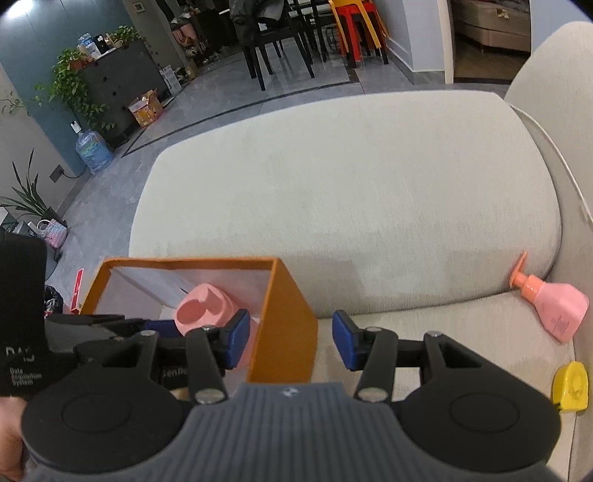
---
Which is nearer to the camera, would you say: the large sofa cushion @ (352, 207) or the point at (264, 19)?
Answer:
The large sofa cushion @ (352, 207)
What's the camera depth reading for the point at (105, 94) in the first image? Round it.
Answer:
190 centimetres
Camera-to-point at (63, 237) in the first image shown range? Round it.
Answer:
151 centimetres
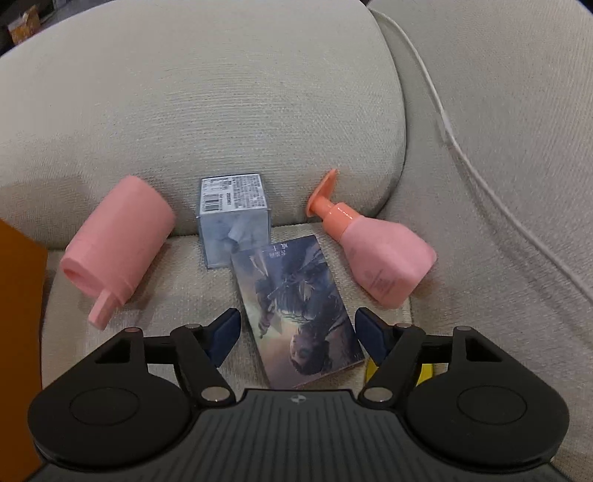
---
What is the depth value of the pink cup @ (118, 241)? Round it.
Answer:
13 centimetres
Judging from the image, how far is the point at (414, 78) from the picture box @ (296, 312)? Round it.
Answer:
22 centimetres
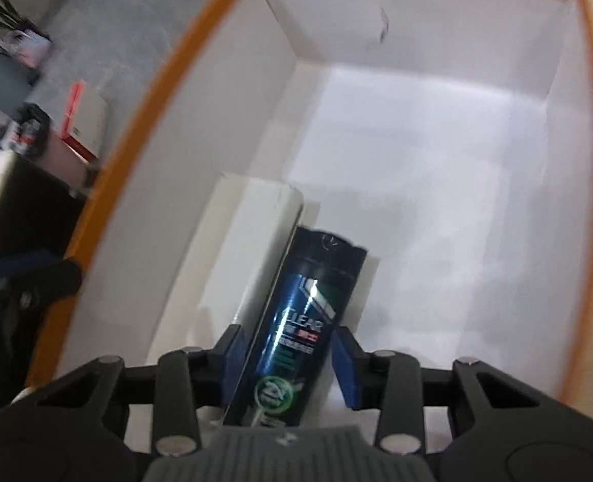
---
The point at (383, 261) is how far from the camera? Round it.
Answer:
23 centimetres
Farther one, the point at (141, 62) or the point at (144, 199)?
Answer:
The point at (141, 62)
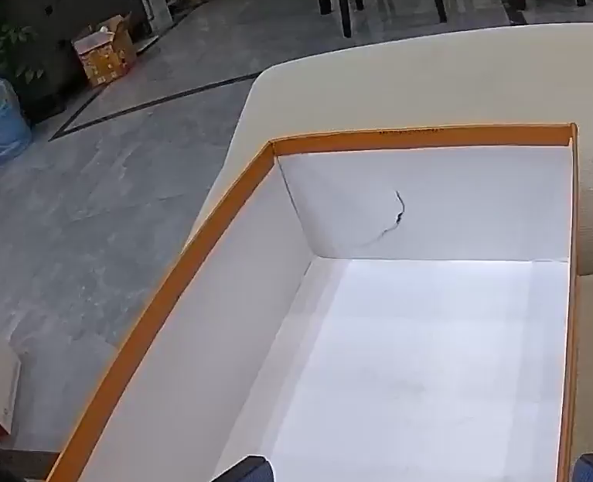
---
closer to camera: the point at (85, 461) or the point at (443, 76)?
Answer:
The point at (85, 461)
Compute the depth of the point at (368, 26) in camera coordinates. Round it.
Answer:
226 centimetres
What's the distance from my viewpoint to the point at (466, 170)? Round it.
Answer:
37 centimetres
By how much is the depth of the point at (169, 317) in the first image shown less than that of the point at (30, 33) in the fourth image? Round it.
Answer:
227 centimetres
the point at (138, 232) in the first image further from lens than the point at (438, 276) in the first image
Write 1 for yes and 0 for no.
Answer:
1
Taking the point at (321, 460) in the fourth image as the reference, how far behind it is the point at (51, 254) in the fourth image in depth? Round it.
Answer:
127 centimetres
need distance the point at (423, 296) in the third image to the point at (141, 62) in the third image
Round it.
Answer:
126 centimetres
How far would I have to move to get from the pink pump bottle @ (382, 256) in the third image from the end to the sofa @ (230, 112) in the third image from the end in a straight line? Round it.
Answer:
15 centimetres
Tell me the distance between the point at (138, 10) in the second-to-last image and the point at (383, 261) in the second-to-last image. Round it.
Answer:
163 centimetres
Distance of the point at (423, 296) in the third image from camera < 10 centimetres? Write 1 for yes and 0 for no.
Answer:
0
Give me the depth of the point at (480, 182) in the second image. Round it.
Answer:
15 centimetres
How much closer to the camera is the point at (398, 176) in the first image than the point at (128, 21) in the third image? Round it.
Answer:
103 centimetres
